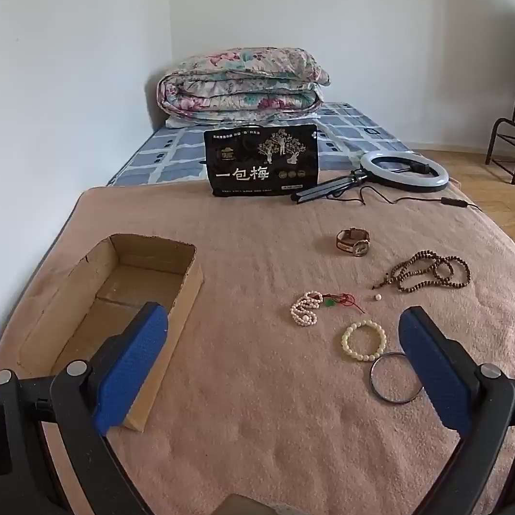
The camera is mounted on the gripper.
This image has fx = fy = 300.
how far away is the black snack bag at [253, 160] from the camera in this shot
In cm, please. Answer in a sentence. Along the camera's viewing axis, the black snack bag at [253, 160] is 61.3 centimetres out.
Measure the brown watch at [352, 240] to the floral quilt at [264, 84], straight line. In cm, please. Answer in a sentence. The 3D distance between the brown watch at [352, 240] and the floral quilt at [264, 84] comes to 91.7 centimetres.
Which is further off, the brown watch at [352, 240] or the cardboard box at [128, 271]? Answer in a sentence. Checking the brown watch at [352, 240] against the cardboard box at [128, 271], the farther from the camera turns out to be the brown watch.
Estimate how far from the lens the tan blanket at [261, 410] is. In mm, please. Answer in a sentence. Along the camera's viewing axis, the tan blanket at [261, 410] is 270 millimetres out.
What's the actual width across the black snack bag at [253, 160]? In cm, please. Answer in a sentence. The black snack bag at [253, 160] measures 14.9 centimetres across.
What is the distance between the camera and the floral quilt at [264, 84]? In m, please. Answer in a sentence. The floral quilt at [264, 84] appears at a camera distance of 1.163 metres.
